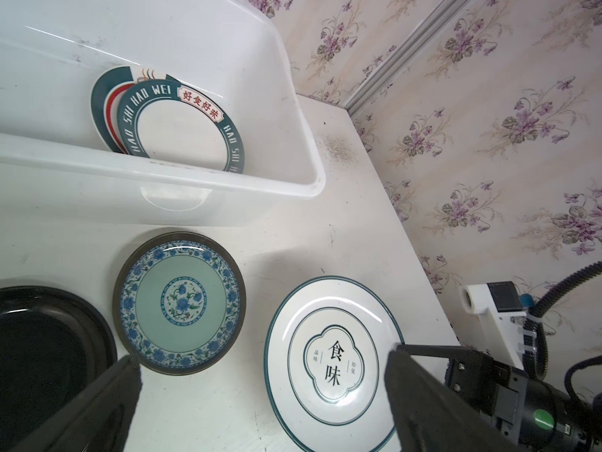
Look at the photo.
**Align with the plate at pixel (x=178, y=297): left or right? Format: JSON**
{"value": "left"}

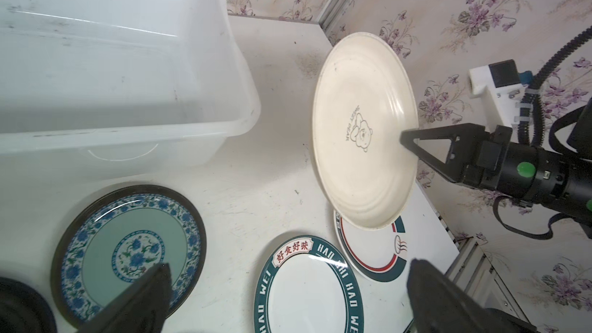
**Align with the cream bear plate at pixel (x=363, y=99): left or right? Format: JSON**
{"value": "right"}

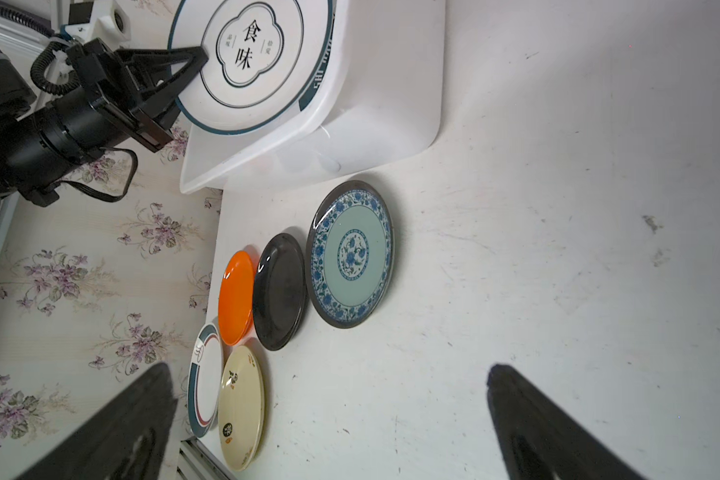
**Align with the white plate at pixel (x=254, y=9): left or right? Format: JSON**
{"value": "left"}

